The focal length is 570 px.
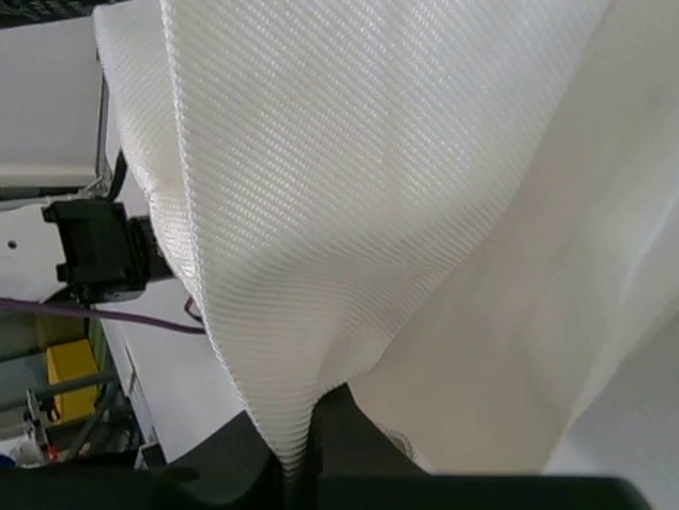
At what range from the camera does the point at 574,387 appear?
0.221m

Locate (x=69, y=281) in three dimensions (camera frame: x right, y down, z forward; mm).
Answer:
(-209, 21, 440)

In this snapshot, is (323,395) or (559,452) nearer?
(323,395)

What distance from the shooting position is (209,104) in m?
0.088

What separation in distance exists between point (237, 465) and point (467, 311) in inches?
7.17

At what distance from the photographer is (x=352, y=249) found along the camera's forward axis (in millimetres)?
107

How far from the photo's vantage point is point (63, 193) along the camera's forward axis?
0.858 m

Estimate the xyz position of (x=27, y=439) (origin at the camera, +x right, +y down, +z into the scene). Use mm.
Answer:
(-1455, 855, 2572)

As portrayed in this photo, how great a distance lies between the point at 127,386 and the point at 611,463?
35.69 inches

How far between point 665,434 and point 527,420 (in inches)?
2.00

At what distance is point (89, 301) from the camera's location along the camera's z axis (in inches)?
18.34

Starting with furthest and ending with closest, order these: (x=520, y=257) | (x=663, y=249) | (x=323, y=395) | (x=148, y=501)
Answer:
(x=520, y=257)
(x=663, y=249)
(x=323, y=395)
(x=148, y=501)

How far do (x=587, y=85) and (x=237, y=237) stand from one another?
15.6 centimetres

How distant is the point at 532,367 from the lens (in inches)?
9.13

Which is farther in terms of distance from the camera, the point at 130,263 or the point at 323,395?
the point at 130,263

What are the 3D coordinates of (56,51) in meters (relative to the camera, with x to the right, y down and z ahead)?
(-0.340, -0.243, 0.700)

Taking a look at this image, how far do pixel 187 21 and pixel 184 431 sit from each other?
0.719m

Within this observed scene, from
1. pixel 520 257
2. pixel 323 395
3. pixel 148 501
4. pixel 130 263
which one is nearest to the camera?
pixel 148 501

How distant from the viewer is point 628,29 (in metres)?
0.190

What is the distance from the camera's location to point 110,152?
0.786 m

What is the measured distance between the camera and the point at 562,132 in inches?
8.20

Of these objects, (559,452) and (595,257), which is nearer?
(595,257)

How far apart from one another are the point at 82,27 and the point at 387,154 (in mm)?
713
